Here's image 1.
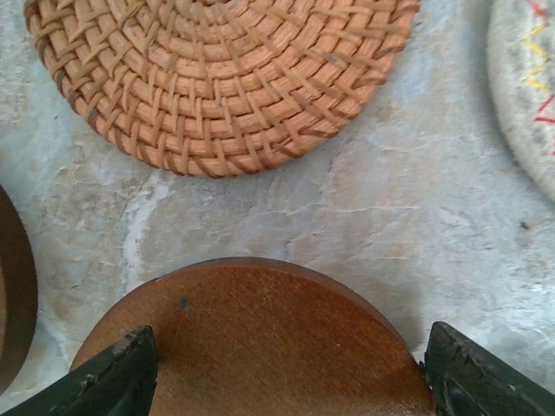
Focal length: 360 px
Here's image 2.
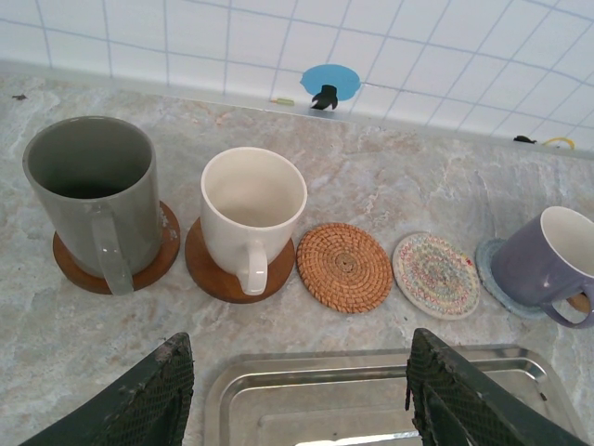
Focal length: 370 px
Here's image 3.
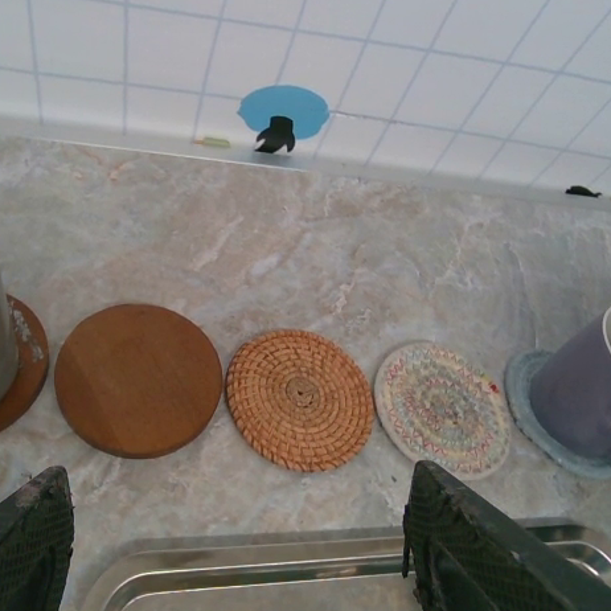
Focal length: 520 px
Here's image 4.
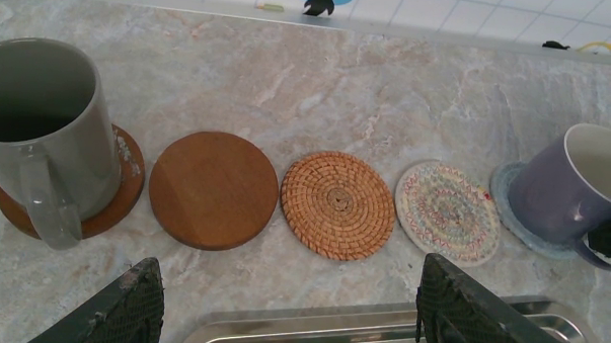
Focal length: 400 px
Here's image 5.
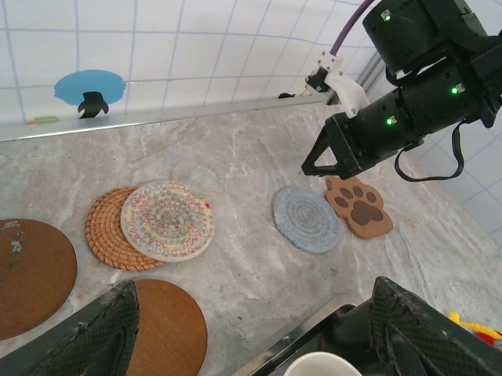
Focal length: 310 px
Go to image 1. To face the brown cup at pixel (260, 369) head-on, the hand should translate 0.8 centimetres to the left and 0.4 centimetres down.
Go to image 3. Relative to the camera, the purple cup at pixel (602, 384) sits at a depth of 33.3 centimetres.
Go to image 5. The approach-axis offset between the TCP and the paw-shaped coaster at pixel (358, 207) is 35.3 centimetres.
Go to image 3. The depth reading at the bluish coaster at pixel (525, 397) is 40.1 centimetres.
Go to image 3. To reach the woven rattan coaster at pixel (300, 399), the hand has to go right.
